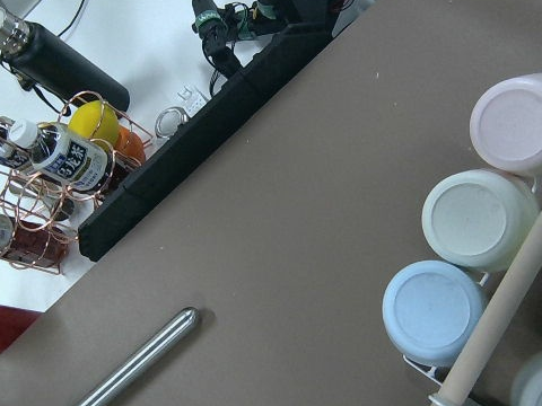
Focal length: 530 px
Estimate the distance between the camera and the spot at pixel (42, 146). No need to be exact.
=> around 63 cm
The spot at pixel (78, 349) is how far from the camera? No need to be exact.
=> around 62 cm
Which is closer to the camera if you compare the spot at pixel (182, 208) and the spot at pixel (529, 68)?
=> the spot at pixel (529, 68)
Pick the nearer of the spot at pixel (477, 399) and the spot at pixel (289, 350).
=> the spot at pixel (477, 399)
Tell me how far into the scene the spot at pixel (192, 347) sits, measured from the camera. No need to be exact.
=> around 55 cm
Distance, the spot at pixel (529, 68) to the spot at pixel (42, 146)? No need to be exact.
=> around 54 cm
